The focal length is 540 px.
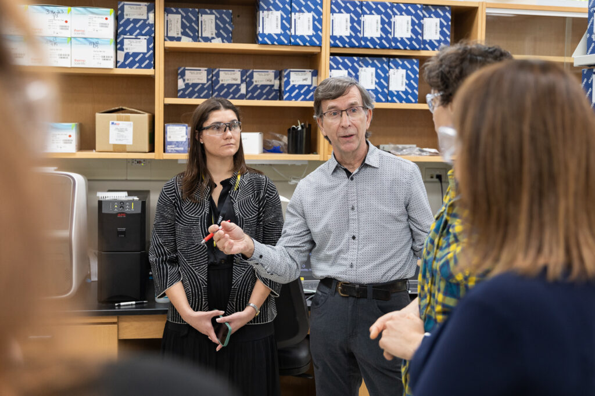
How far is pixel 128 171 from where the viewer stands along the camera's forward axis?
130 inches

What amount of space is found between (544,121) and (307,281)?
2.22 m

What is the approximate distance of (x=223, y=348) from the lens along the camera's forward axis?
2311 millimetres

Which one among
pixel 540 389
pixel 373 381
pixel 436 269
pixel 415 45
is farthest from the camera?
pixel 415 45

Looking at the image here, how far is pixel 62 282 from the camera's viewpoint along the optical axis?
1.44ft

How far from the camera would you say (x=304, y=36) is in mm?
3010

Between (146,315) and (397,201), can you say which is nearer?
(397,201)

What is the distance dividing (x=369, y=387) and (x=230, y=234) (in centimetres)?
78

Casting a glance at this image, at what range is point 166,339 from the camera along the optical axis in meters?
2.37

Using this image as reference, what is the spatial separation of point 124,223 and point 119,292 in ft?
1.10

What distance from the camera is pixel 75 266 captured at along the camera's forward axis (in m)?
2.69

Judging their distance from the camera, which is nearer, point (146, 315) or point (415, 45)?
point (146, 315)

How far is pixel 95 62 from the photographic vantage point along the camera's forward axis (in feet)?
9.46

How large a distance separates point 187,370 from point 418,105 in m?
2.88

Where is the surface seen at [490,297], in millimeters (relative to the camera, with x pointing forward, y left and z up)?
(753, -266, -137)

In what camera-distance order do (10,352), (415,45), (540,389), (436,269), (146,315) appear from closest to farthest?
(10,352)
(540,389)
(436,269)
(146,315)
(415,45)

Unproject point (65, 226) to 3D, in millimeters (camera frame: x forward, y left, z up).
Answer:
(2637, 1123, -136)

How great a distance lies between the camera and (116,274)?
2643 millimetres

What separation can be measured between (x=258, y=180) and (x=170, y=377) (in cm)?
194

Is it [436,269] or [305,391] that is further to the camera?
[305,391]

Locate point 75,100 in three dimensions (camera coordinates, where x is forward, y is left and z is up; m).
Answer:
(3.22, 1.31, 0.58)

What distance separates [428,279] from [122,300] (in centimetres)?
184

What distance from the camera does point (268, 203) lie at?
2.41 m
